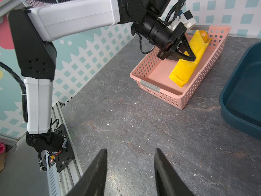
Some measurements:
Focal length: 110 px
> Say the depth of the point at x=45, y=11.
20.5 centimetres
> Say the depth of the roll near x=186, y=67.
34.2 centimetres
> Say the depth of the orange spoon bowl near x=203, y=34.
34.8 centimetres
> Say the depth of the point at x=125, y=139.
37.3 centimetres
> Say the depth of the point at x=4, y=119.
56.4 centimetres
